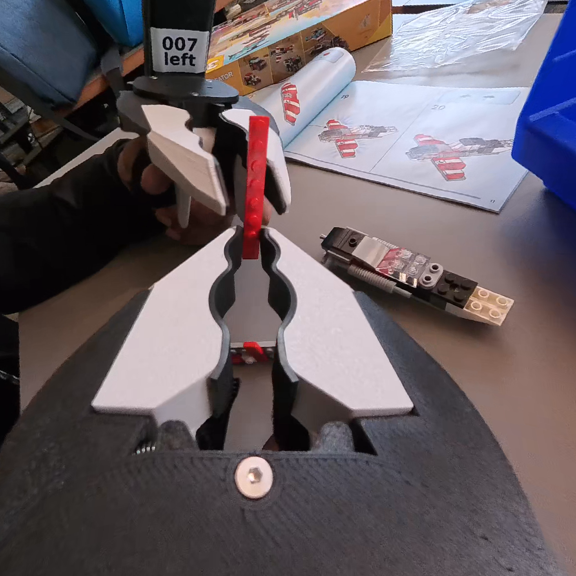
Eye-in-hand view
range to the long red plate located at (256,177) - 13 cm
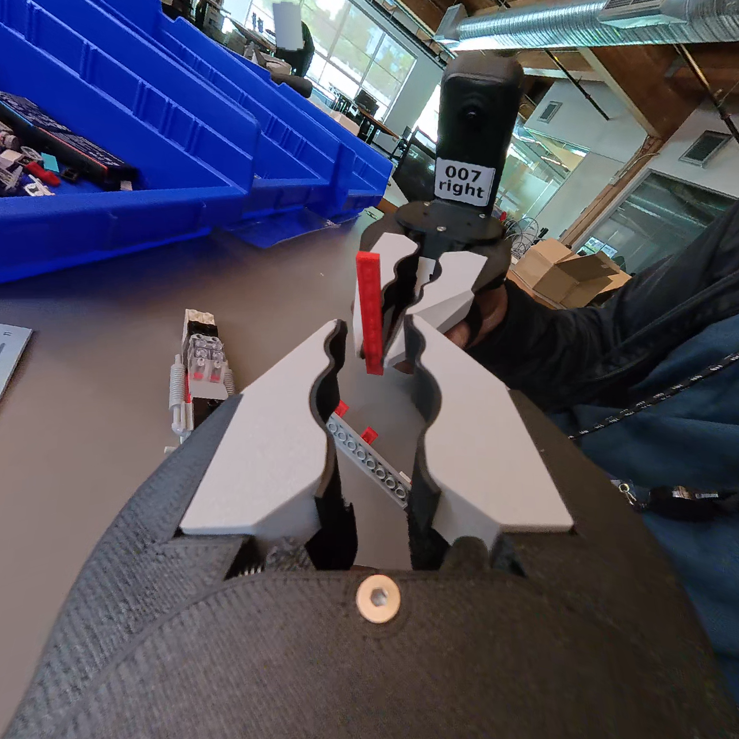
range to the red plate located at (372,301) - 13 cm
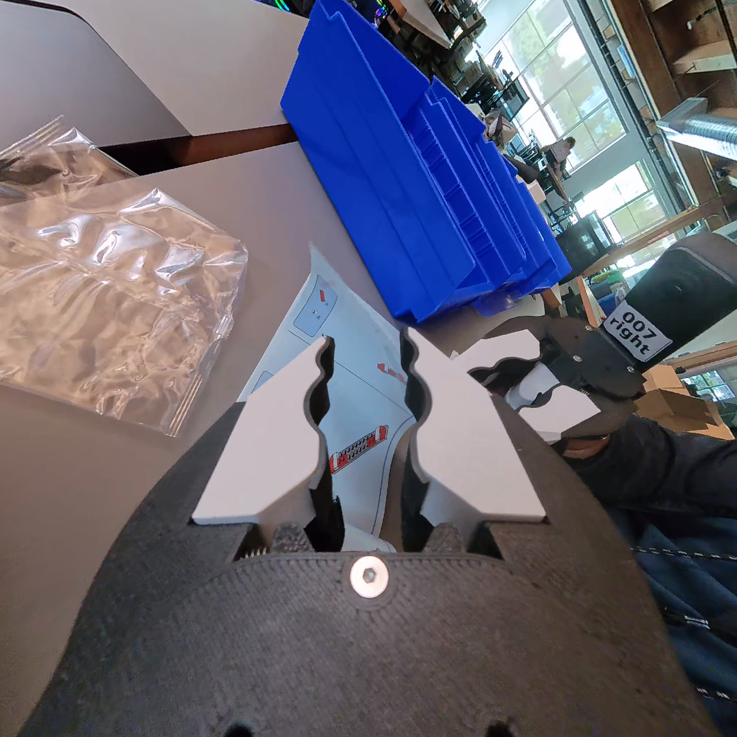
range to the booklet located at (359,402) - 25 cm
